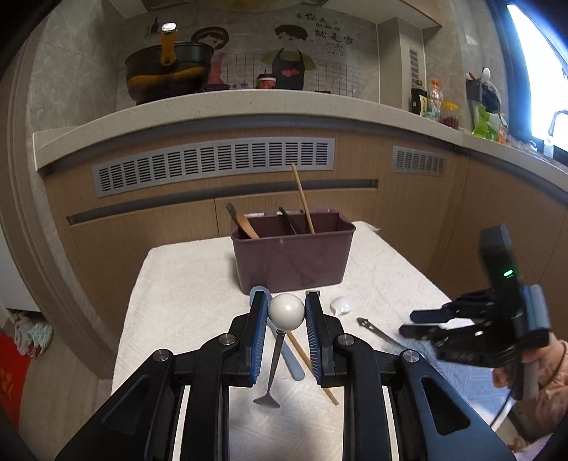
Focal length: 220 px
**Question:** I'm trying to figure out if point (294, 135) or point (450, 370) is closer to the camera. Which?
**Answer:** point (450, 370)

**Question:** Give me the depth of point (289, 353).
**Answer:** about 25 centimeters

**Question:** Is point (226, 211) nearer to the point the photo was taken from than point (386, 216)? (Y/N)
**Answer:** Y

